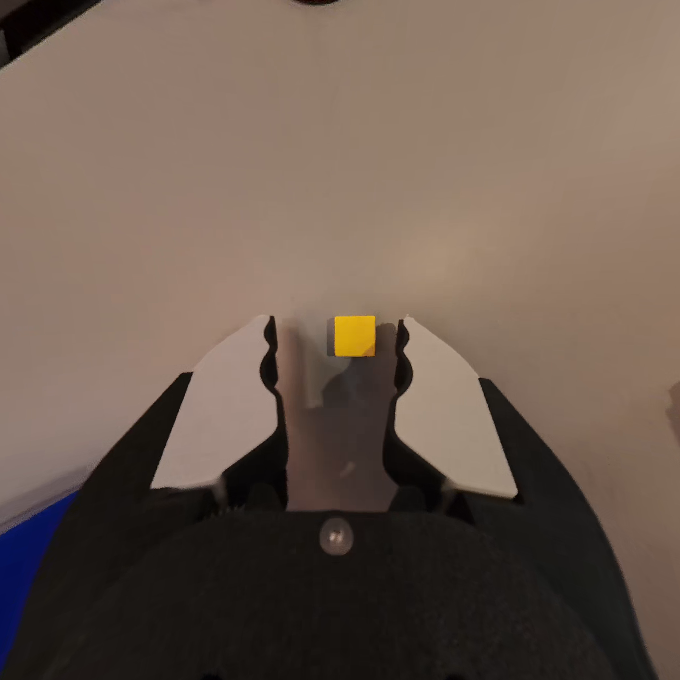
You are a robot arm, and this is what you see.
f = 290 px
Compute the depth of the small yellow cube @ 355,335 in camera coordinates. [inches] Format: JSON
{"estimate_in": 5.6}

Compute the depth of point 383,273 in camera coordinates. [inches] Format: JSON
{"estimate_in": 6.2}

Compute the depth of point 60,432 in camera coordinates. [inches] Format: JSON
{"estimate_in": 6.9}

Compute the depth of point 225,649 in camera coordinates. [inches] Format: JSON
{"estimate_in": 1.5}

